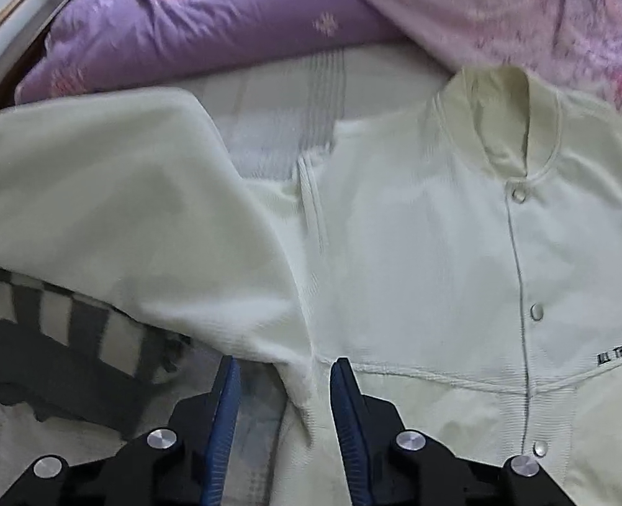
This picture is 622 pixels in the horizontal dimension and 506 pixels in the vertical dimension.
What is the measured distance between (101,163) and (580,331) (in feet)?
1.484

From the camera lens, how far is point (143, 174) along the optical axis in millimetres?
270

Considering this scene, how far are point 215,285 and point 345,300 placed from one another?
12.6 cm

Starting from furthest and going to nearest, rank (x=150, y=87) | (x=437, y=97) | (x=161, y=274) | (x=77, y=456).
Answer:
(x=150, y=87) → (x=437, y=97) → (x=77, y=456) → (x=161, y=274)

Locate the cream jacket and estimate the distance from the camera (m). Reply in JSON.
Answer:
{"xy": [518, 265], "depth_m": 0.345}

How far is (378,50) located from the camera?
0.501 m

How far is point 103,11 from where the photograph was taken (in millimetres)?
588

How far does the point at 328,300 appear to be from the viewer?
1.185 ft

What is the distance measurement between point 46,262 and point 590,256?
1.722ft

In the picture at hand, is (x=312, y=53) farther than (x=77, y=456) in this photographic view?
Yes

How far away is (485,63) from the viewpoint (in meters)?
0.421

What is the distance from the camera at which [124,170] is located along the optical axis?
26.4 centimetres

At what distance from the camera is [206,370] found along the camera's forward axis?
1.138 ft

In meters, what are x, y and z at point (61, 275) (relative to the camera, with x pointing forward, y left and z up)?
(0.266, 0.204, -0.016)

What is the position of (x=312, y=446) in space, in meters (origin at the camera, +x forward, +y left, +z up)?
(0.307, -0.004, -0.169)

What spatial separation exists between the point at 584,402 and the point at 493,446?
10.3 cm

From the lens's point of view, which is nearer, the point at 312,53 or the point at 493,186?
the point at 493,186

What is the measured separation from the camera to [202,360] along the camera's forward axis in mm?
350
